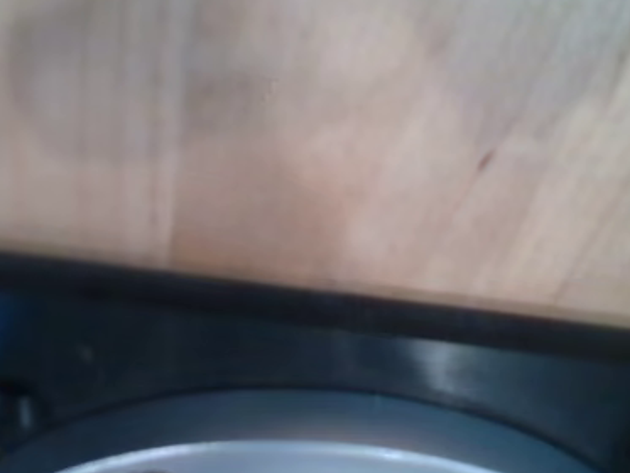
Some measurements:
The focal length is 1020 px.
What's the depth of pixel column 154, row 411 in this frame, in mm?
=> 135 millimeters
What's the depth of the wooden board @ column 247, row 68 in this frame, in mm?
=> 110 millimeters
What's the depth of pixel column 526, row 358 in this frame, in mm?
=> 137 millimeters
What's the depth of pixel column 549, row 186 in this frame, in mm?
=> 122 millimeters
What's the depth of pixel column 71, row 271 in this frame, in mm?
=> 132 millimeters
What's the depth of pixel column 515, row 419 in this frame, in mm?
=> 145 millimeters
